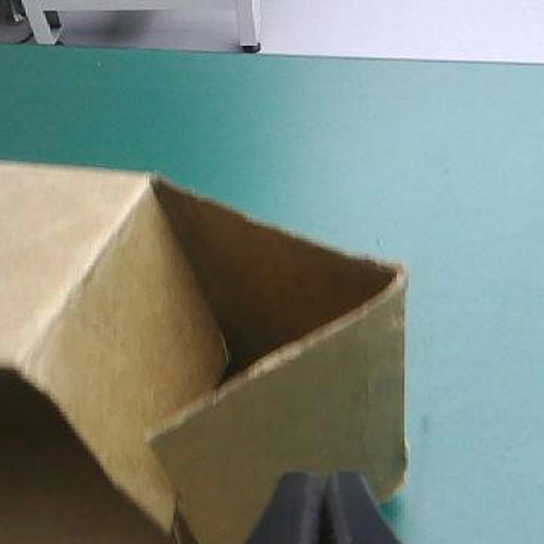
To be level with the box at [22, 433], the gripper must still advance 0.285 metres.
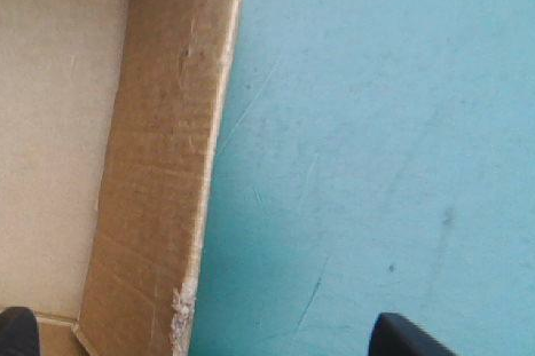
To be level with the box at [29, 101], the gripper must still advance 0.180 metres.
